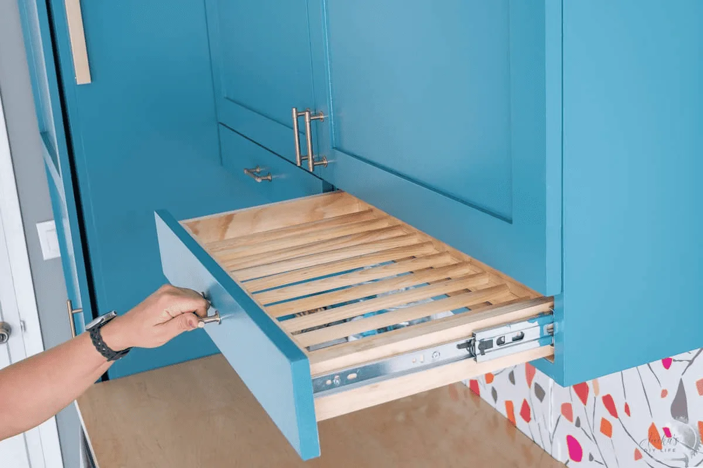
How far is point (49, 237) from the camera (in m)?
2.184
